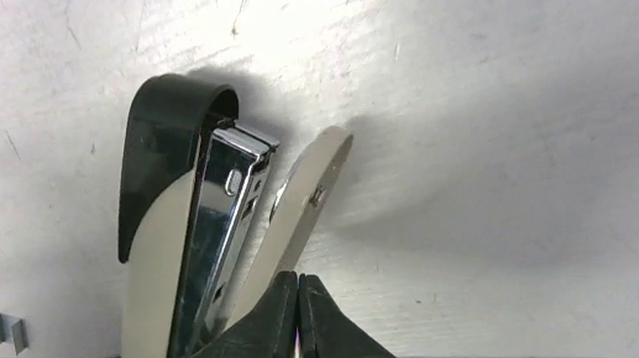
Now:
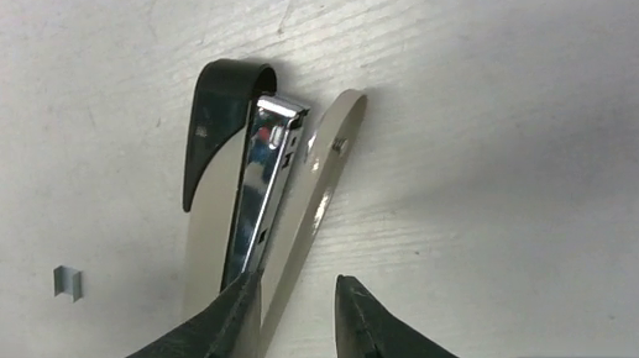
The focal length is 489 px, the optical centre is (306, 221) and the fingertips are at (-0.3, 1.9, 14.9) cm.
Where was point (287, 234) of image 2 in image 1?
[254, 292]
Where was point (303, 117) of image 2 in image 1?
[269, 156]
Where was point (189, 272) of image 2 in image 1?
[131, 328]
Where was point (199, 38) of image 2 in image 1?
[132, 43]
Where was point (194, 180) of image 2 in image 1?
[132, 227]
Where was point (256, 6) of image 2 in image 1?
[201, 0]
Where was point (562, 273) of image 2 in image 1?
[598, 324]
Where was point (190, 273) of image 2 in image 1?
[133, 330]
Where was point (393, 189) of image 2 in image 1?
[384, 231]
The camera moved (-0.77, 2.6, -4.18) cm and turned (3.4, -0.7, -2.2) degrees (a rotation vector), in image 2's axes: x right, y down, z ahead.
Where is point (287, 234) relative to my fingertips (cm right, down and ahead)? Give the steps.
Match in image 1: (254, 292)
Lens distortion: small
With the camera's turn undone = (254, 292) rotated by (-3.4, 0.7, 2.2) degrees = (256, 320)
Disparity in y = 320 - 234 = 86 px
Pixels from centre = 320 - 221 = 99 px
Depth = (focal length × move down - pixels from centre × move ahead) / disparity = (489 × 2.6 - 99 × (-4.18)) / 86 = (1271.4 - (-413.82)) / 86 = 1685.22 / 86 = 19.6 cm
Right of the camera = (x - centre x) × depth / focal length = (287 - 306) × 19.6 / 489 = -0.8 cm
Down from the camera = (y - centre y) × depth / focal length = (234 - 221) × 19.6 / 489 = 0.5 cm
Offset = (right, down, depth) - fingertips = (-0.8, 0.5, 19.6) - (-0.3, 1.9, 14.9) = (-0.5, -1.4, 4.7) cm
Is that point where the fingertips would close? no
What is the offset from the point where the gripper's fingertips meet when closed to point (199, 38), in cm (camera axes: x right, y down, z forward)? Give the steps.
Match in image 1: (132, 43)
Lens distortion: small
With the camera's turn undone = (132, 43) rotated by (-3.4, 0.7, 2.2) degrees = (148, 70)
Disparity in x = 148 - 199 = -51 px
Pixels from centre = 148 - 306 = -158 px
Depth = (focal length × move right - pixels from centre × move ahead) / disparity = (489 × (-0.77) - (-158) × (-4.18)) / (-51) = (-376.53 - 660.44) / (-51) = -1036.97 / (-51) = 20.3 cm
Right of the camera = (x - centre x) × depth / focal length = (199 - 306) × 20.3 / 489 = -4.4 cm
Down from the camera = (y - centre y) × depth / focal length = (38 - 221) × 20.3 / 489 = -7.6 cm
Offset = (right, down, depth) - fingertips = (-4.4, -7.6, 20.3) - (-0.3, 1.9, 14.9) = (-4.1, -9.5, 5.4) cm
Is that point where the fingertips would close? no
